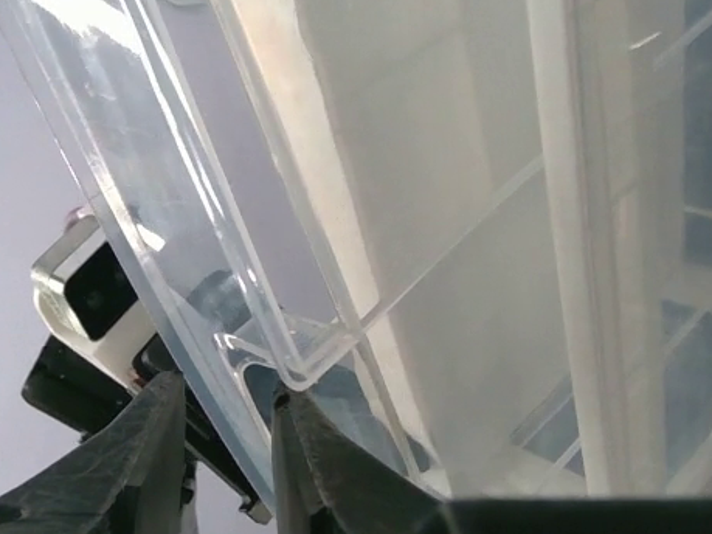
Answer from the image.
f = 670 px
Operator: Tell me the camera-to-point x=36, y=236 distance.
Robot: About 884 millimetres.
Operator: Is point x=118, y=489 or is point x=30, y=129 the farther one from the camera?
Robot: Point x=30, y=129.
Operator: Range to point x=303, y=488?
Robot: About 83 millimetres.
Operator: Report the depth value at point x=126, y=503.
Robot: About 72 millimetres.
